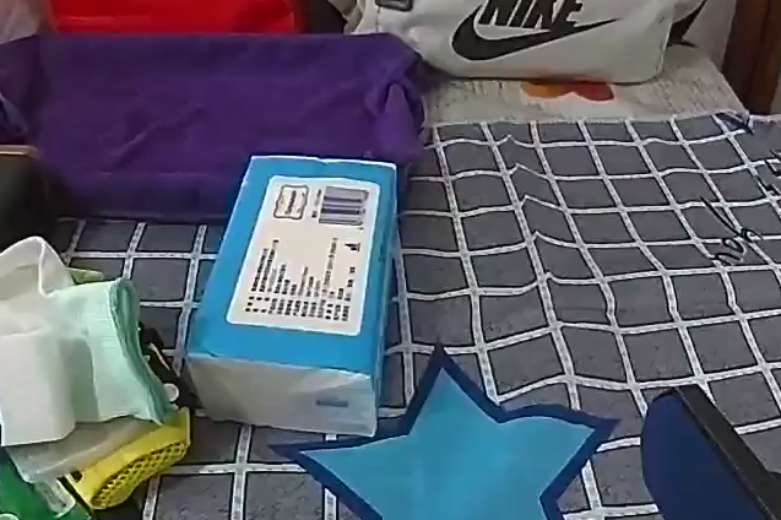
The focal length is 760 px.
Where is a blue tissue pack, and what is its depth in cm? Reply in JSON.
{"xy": [289, 323], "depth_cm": 35.6}
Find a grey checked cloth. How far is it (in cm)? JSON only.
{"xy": [596, 267], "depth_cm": 45.0}
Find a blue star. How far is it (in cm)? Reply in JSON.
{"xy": [453, 494], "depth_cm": 33.2}
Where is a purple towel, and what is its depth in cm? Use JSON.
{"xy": [139, 124], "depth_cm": 59.4}
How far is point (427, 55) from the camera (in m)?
0.640
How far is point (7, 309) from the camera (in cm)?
34.4
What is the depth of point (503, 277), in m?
0.449
